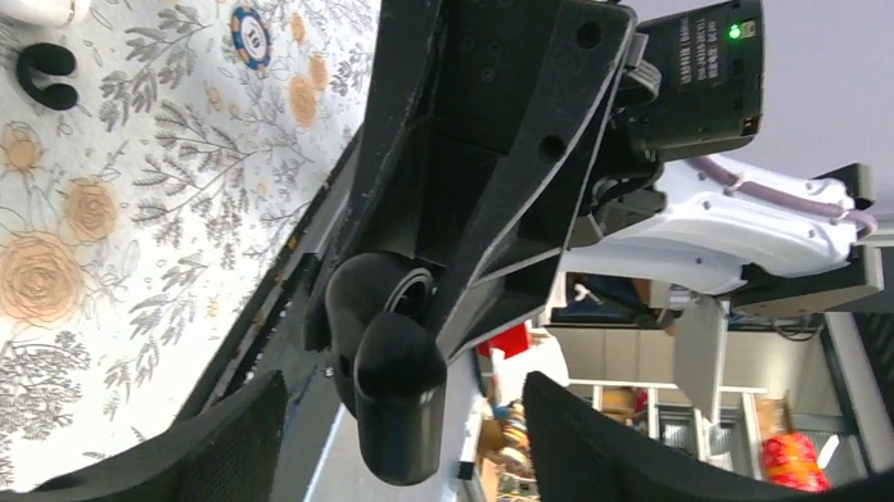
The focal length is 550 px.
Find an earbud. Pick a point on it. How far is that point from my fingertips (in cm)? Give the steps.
Where the fingertips would meet: at (406, 377), depth: about 14.9 cm
Earbud: at (46, 58), depth: about 23.0 cm
Ahead = object depth - fingertip depth = 23.0 - 14.9 = 8.1 cm
Right of the fingertips: about -15.3 cm
Down from the fingertips: about -12.4 cm
Straight-line distance = sqrt(ahead^2 + right^2 + down^2) = sqrt(8.1^2 + (-15.3)^2 + (-12.4)^2) = 21.3 cm
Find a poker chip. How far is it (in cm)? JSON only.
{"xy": [247, 26], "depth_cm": 37.0}
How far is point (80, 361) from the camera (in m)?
0.256
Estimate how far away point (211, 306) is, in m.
0.339
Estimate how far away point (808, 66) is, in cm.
61.4
